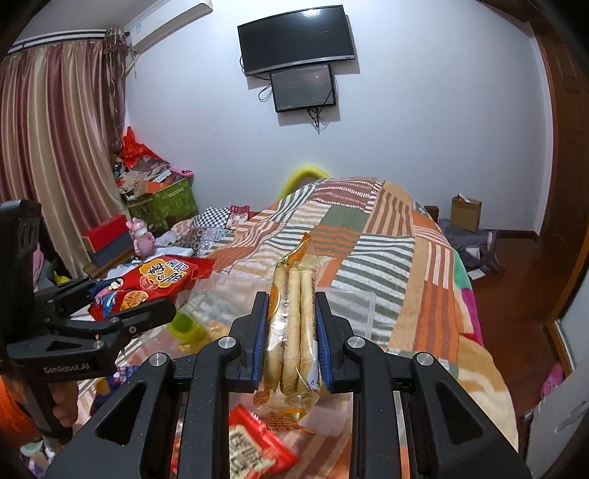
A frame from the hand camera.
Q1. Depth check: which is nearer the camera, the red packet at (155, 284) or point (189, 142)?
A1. Looks like the red packet at (155, 284).

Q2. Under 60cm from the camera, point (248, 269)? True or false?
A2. True

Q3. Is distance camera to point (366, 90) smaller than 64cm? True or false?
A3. False

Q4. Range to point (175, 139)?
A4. Its depth is about 162cm.

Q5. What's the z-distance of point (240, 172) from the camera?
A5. I'd estimate 165cm.

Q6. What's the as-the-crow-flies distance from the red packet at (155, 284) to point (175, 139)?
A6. About 192cm, straight-line.

